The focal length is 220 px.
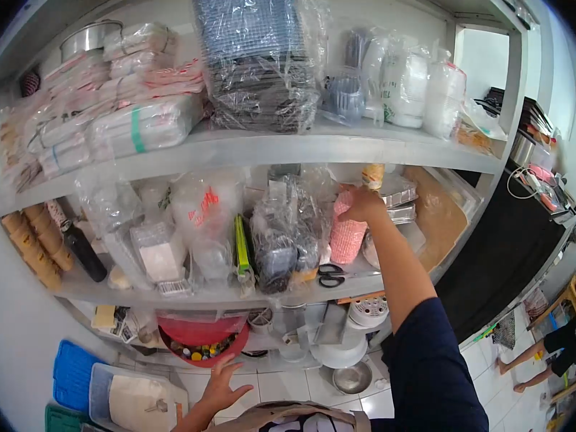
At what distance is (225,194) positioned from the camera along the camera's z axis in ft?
1.914

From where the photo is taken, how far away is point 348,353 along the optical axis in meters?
1.098

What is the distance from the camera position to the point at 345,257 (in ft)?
2.041

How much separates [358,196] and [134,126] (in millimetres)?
465

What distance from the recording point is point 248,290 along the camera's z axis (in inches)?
20.65

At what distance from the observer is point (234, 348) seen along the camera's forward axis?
684mm

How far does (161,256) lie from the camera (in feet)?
1.452

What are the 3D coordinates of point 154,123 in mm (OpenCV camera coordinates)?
(-174, -122, 233)

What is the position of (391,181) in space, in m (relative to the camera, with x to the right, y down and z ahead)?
(0.307, -0.104, 0.602)

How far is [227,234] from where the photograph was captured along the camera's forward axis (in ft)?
1.784

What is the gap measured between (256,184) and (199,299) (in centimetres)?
38.3

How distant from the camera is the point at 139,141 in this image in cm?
24.4

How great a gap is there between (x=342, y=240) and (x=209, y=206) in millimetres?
379

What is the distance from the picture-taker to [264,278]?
500mm

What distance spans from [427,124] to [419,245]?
0.371 m

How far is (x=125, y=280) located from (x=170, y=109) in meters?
0.509

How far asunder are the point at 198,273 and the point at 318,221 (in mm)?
341

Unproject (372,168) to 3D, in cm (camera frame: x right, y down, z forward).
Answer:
(23.1, -13.1, 56.9)
